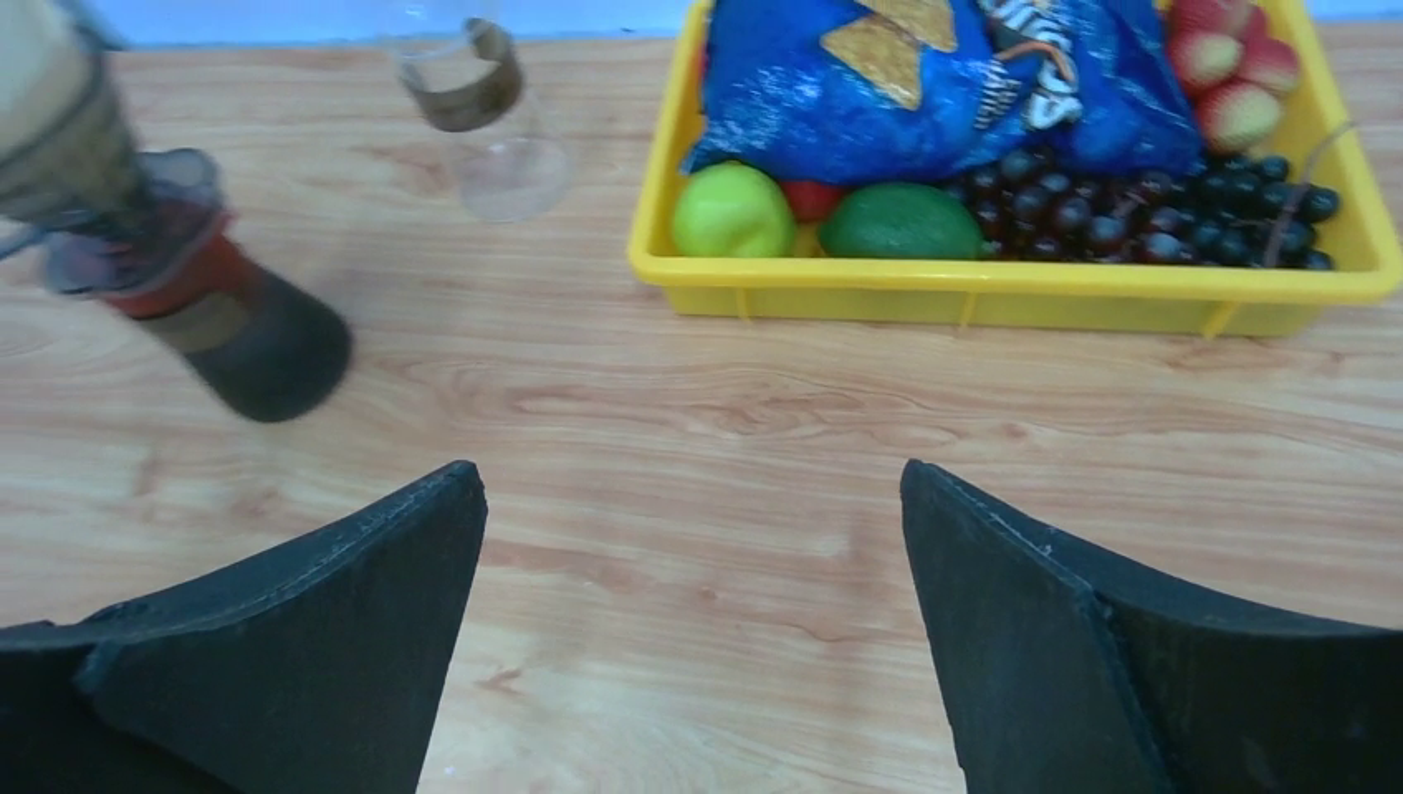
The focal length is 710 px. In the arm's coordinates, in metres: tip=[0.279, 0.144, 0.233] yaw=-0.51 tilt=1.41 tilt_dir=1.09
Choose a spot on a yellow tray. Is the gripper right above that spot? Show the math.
Yellow tray: pixel (1215, 301)
Going straight down, the gripper lands at: (754, 664)
Offset right in the image ≈ 0.239 m
Offset up in the image ≈ 0.157 m
Image right, in the arm's axes = (cos(yaw), sin(yaw)) = (cos(-0.51), sin(-0.51)) = (0.873, -0.488)
Image up, in the arm's axes = (-sin(yaw), cos(yaw)) = (0.488, 0.873)
Move = offset right × image right + offset up × image up = 0.239 × (0.873, -0.488) + 0.157 × (0.488, 0.873) = (0.285, 0.020) m
Goal = tip + move = (0.279, 0.144) + (0.285, 0.020) = (0.564, 0.164) m
Length of the move = √(0.285² + 0.020²) = 0.286 m
Lined up (within 0.02 m)? 0.286 ≥ 0.02, so no
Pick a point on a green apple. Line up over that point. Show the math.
Green apple: pixel (733, 215)
Going straight down, the gripper lands at: (754, 664)
Offset right in the image ≈ 0.003 m
Offset up in the image ≈ 0.220 m
Image right, in the arm's axes = (cos(yaw), sin(yaw)) = (cos(-0.51), sin(-0.51)) = (0.873, -0.488)
Image up, in the arm's axes = (-sin(yaw), cos(yaw)) = (0.488, 0.873)
Move = offset right × image right + offset up × image up = 0.003 × (0.873, -0.488) + 0.220 × (0.488, 0.873) = (0.110, 0.191) m
Goal = tip + move = (0.279, 0.144) + (0.110, 0.191) = (0.389, 0.335) m
Length of the move = √(0.110² + 0.191²) = 0.220 m
Lined up to begin with (within 0.02 m)? 0.220 ≥ 0.02, so no
